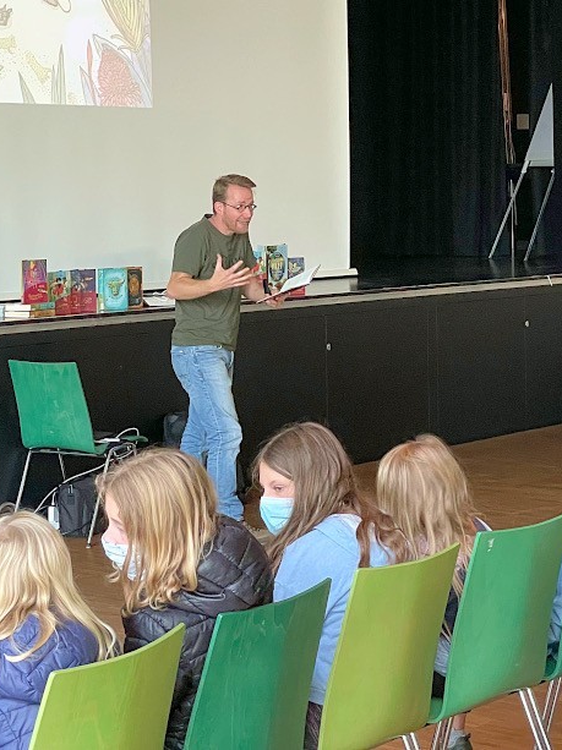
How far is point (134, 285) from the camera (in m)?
7.512
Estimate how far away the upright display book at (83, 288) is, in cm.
730.5
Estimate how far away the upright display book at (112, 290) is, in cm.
736.7
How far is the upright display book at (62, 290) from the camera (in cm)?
718.0
